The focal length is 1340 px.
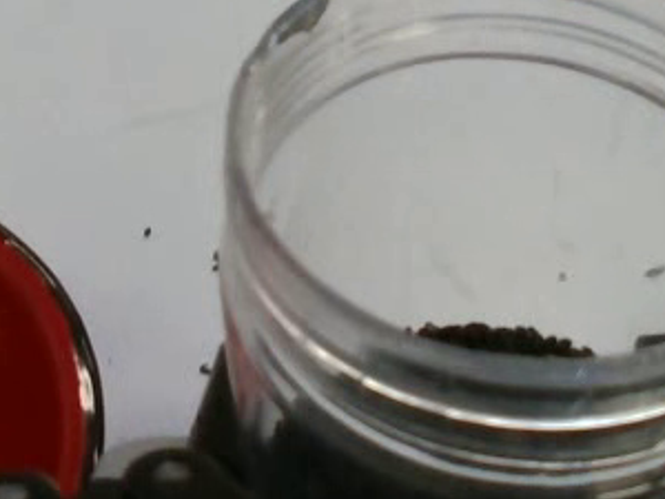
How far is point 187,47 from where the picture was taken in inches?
16.49

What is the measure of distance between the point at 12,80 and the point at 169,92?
0.162 ft

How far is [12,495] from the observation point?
134 mm

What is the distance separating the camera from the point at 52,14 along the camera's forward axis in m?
0.428

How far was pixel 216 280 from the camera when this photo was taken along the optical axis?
0.356 metres

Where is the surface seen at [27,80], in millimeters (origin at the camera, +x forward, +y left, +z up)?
(406, 94, 52)

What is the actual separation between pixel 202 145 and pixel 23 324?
0.126 metres

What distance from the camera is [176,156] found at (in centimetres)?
38.7

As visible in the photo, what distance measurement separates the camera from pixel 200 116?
0.398 meters

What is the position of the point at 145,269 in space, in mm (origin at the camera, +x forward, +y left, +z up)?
(358, 50, -6)

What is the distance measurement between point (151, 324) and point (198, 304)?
0.014 metres

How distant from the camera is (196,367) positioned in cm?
33.8

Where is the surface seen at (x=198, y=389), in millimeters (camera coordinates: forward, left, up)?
(334, 33, -35)

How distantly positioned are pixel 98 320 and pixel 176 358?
0.94 inches

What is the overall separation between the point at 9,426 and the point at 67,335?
0.026 m

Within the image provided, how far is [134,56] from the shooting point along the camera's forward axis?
16.34 inches

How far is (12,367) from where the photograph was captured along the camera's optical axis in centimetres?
27.9
